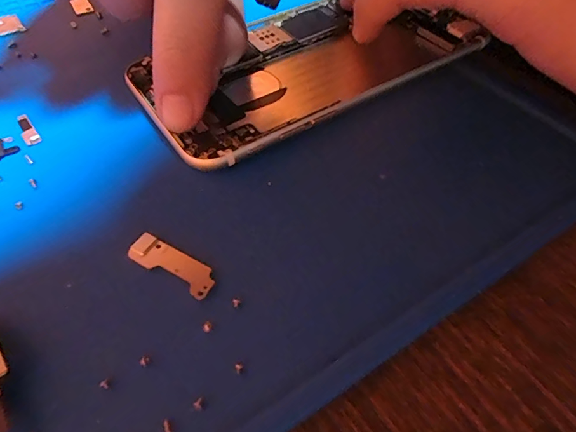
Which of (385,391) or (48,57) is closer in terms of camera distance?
(385,391)

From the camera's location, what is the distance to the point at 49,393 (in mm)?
79

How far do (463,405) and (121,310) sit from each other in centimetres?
7.9

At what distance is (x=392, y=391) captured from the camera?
8.2 centimetres

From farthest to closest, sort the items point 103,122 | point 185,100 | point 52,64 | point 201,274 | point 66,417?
1. point 52,64
2. point 103,122
3. point 185,100
4. point 201,274
5. point 66,417

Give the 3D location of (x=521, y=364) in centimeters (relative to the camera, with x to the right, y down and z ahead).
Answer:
(5.2, 3.3, 8.7)

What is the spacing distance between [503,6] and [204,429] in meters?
0.122

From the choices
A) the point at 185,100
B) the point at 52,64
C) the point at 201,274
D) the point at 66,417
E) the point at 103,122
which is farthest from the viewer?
the point at 52,64

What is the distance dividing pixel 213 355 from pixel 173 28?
0.086 m

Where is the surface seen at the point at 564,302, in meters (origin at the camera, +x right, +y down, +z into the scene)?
(0.068, 0.021, 0.096)

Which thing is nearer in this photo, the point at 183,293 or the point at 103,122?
the point at 183,293

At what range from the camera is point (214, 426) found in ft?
0.247

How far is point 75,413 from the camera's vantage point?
0.077 meters

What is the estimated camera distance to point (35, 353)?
0.276ft

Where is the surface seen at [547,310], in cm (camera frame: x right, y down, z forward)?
(6.2, 2.3, 9.4)

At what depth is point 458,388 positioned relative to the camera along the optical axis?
84 millimetres

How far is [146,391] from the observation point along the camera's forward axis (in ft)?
0.262

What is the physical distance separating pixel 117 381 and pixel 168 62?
0.276ft

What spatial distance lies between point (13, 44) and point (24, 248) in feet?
0.384

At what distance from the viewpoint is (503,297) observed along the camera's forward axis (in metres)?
0.097

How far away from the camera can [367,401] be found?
0.267 feet

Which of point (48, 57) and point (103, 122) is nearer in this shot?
point (103, 122)
